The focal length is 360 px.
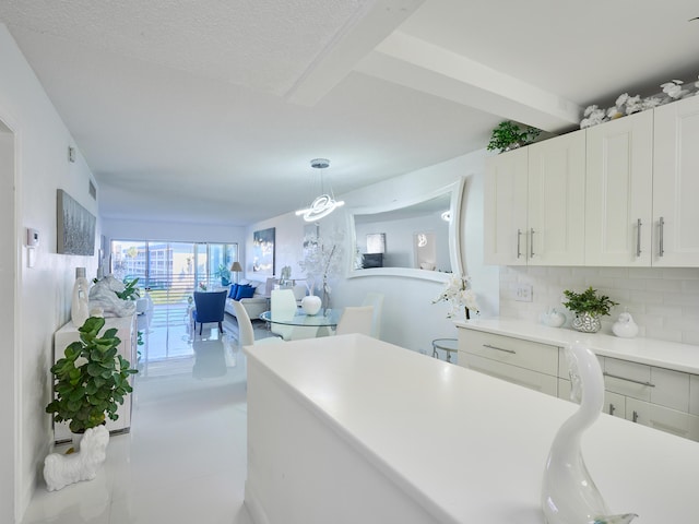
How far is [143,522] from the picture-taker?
73.9 inches

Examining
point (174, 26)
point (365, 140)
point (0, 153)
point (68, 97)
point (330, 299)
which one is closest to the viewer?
point (174, 26)

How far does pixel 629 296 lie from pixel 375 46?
2.24m

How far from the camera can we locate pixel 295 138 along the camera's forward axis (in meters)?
3.18

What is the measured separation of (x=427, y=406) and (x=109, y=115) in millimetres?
2994

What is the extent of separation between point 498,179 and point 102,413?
333 centimetres

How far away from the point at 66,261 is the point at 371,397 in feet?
10.5

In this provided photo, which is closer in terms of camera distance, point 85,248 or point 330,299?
point 85,248

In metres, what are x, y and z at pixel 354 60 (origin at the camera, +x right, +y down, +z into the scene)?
(0.02, -0.88, 1.58)

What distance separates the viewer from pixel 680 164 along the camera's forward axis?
1915 mm

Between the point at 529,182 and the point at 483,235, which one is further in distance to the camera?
the point at 483,235

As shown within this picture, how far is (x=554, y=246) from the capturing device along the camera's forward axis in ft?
8.24

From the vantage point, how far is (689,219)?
1.88 metres

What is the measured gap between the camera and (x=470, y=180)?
3.54m

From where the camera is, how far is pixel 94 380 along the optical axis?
235 cm

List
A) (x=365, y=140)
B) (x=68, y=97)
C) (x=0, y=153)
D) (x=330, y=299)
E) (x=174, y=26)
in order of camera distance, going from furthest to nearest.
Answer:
(x=330, y=299)
(x=365, y=140)
(x=68, y=97)
(x=0, y=153)
(x=174, y=26)

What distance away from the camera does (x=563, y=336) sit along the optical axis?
91.4 inches

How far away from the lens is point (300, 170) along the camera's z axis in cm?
428

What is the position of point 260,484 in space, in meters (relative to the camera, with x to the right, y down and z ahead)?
(-0.45, 1.13, 1.83)

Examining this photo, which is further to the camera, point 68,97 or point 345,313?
point 345,313

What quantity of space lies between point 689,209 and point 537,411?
1.59m

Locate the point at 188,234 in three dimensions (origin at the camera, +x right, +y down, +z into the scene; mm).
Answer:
(-4661, -806, 10461)

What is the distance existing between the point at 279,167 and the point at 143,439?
2892mm
